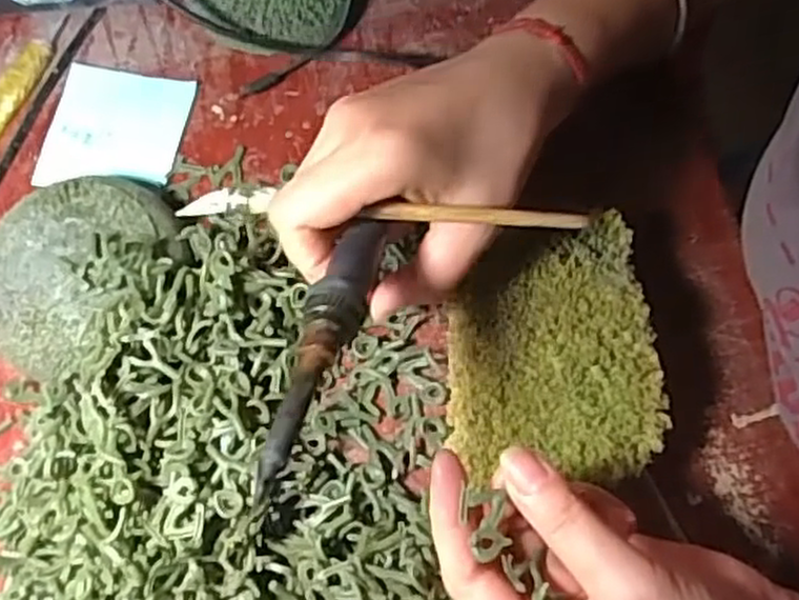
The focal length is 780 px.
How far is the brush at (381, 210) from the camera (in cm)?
30.1
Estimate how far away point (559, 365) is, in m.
0.344
